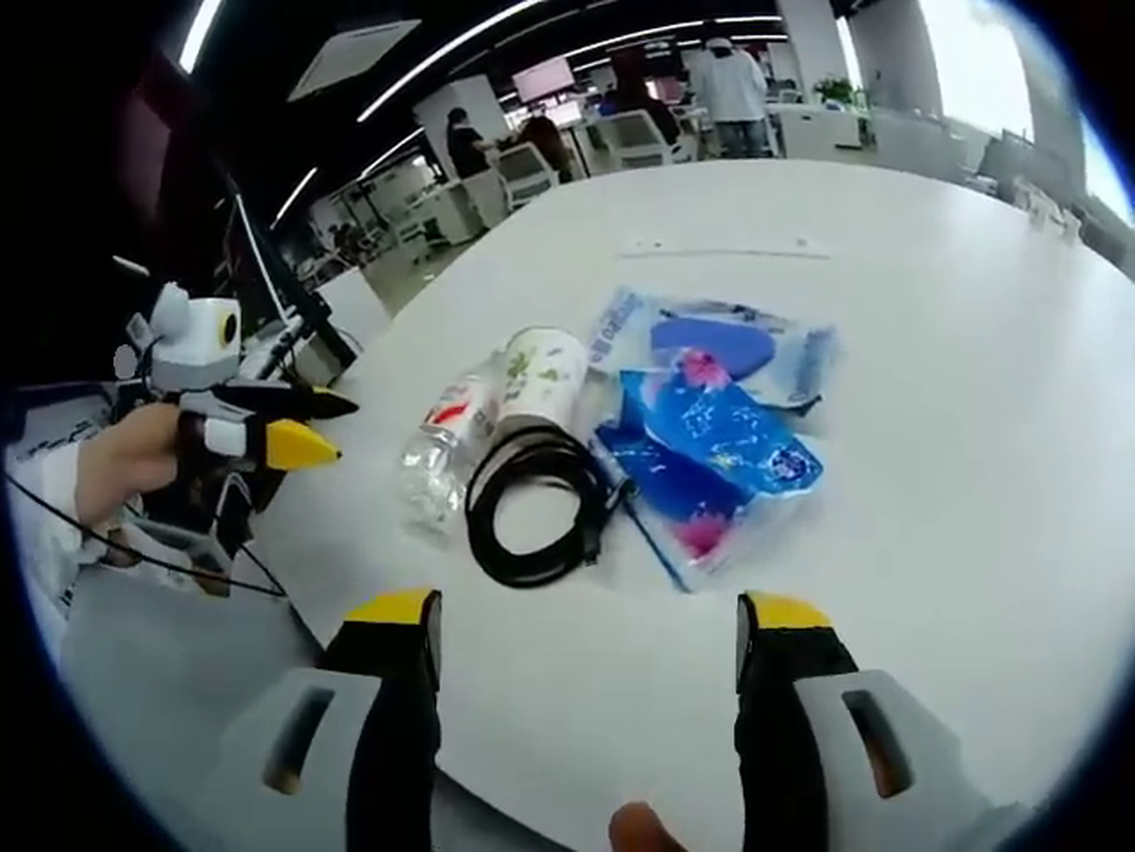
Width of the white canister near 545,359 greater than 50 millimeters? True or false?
True.
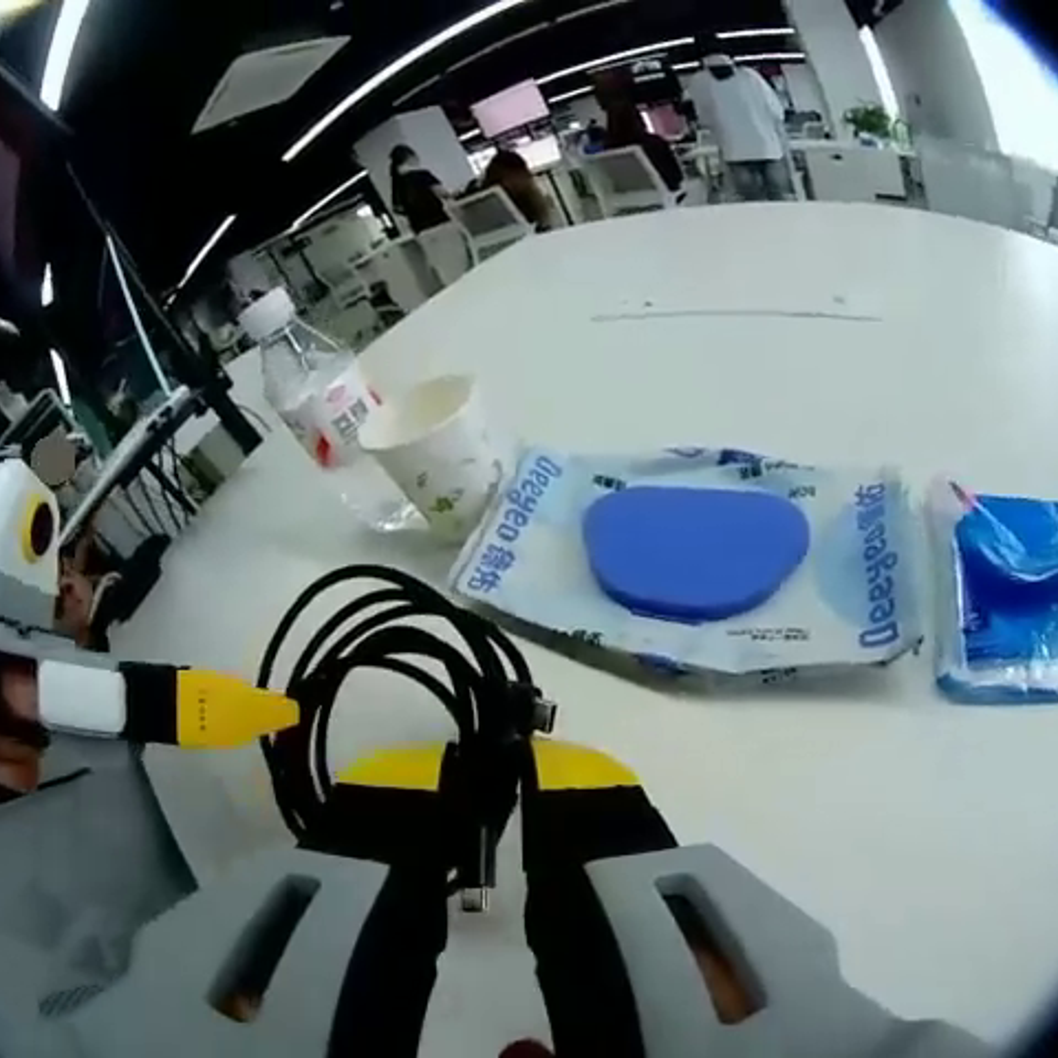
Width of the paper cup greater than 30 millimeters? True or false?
True.
